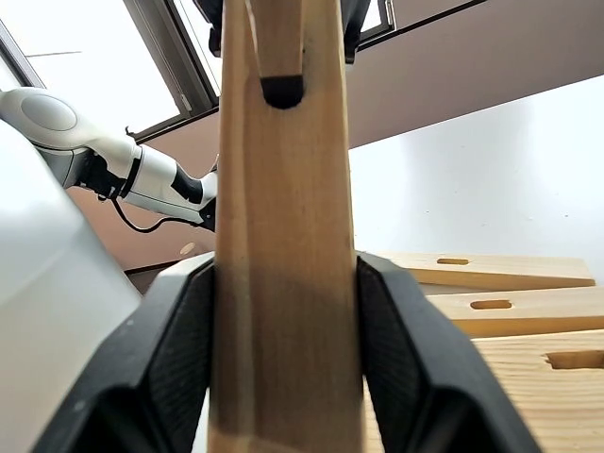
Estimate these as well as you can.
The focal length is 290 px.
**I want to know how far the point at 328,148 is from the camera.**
about 91 mm

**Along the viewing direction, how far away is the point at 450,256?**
about 316 mm

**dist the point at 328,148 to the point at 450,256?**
about 281 mm

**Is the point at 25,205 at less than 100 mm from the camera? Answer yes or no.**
no

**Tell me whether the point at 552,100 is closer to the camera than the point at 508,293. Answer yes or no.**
no

